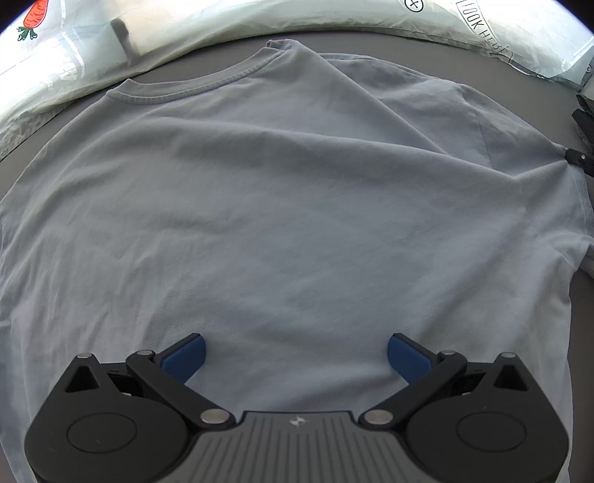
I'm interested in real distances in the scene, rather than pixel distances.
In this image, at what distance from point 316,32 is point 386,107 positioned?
17.2 cm

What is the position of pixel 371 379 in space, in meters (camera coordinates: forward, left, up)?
(0.144, -0.042, -0.061)

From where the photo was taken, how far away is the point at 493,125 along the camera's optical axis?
178 mm

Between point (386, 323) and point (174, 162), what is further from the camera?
point (174, 162)

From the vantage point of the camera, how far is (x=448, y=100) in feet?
0.604

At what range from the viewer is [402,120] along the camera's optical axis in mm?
183

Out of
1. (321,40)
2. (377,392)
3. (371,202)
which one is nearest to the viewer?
(377,392)

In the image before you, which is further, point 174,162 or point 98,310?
point 174,162

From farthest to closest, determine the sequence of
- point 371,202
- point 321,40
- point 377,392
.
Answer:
point 321,40, point 371,202, point 377,392

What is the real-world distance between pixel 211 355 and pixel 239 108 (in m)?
0.185

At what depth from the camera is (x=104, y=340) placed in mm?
149

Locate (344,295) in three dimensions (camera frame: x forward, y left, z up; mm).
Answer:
(157, -27, -14)

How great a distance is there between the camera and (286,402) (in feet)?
0.466

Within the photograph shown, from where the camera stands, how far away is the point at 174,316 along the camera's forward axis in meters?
0.155

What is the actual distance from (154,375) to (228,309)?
0.264ft

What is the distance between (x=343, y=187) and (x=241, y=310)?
99mm

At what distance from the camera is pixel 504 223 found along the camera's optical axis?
0.162m

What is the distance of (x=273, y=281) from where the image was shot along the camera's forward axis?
15.9 cm

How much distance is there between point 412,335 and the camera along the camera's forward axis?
0.149m

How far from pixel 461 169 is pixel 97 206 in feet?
0.923

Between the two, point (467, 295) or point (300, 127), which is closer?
point (467, 295)

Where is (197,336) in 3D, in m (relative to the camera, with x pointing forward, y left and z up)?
(0.135, 0.051, -0.034)

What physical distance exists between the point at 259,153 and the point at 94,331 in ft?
0.552
